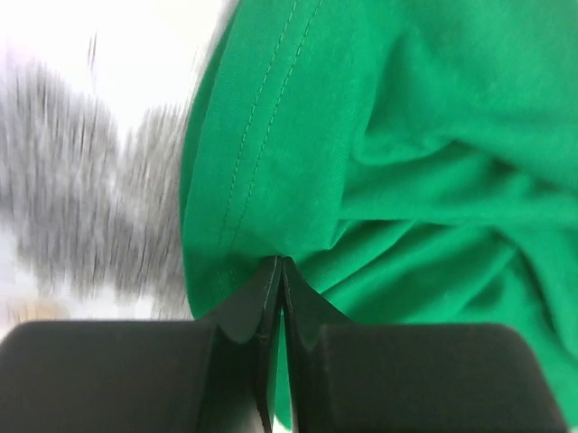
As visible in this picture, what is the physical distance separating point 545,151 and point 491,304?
0.080 m

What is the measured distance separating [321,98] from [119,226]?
8.2 cm

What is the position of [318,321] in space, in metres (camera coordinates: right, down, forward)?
(0.008, 0.023, 0.079)

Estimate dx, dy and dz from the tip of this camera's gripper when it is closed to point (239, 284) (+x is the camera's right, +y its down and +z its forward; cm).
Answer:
(-1.5, 0.7, -1.2)

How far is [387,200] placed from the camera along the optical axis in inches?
5.33

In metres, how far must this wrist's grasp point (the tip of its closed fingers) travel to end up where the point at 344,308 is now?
0.037

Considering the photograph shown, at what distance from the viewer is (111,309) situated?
140mm

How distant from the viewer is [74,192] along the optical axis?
0.115 meters

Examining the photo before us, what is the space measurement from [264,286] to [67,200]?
0.071 metres

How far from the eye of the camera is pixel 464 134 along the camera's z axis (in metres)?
0.129

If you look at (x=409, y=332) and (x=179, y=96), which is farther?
(x=179, y=96)

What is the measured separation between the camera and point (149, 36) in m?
0.101

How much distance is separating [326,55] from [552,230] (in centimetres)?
13.5

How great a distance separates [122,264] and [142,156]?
44 mm

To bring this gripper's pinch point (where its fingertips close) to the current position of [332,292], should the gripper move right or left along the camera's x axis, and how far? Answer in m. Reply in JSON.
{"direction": "right", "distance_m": 0.023}

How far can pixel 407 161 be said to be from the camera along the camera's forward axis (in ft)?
0.443

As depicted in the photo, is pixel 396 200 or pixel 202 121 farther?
pixel 396 200

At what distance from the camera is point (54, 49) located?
0.096 m

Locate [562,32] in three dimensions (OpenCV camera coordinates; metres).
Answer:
(0.096, -0.064, 0.120)

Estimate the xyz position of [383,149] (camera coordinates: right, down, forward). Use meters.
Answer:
(0.037, -0.026, 0.129)

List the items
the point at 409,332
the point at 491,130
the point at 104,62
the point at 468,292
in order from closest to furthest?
the point at 409,332 → the point at 104,62 → the point at 491,130 → the point at 468,292

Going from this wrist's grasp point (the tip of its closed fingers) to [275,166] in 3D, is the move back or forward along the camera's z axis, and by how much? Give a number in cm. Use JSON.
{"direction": "back", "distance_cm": 2.9}

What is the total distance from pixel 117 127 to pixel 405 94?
0.095 metres

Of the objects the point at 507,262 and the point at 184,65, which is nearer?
the point at 184,65

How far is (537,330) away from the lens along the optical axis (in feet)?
0.629

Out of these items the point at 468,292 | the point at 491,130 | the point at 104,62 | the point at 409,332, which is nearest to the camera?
the point at 409,332

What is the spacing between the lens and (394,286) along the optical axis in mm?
159
